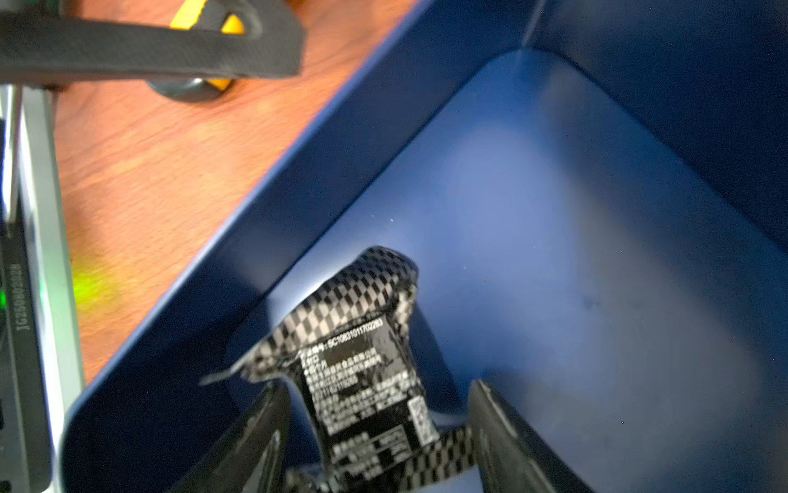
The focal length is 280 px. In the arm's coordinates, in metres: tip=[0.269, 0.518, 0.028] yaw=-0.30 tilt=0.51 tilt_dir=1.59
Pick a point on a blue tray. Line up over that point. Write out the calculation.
Blue tray: pixel (603, 288)
Going straight down, the gripper lands at: (392, 379)
Gap right in the picture ≈ 0.074 m
Gap up in the picture ≈ 0.036 m
Picture right, in the arm's axes = (cos(yaw), sin(yaw)) = (cos(-0.30), sin(-0.30)) = (0.955, -0.296)
Picture up, in the arm's axes = (-sin(yaw), cos(yaw)) = (0.296, 0.955)
Move = gap right × picture right + gap up × picture up = 0.074 × (0.955, -0.296) + 0.036 × (0.296, 0.955) = (0.081, 0.012) m
Target = tip + move = (0.269, 0.518) + (0.081, 0.012) = (0.350, 0.530) m
Length of the move = √(0.081² + 0.012²) = 0.082 m
Lined up before moving (within 0.02 m)? 0.082 ≥ 0.02, so no
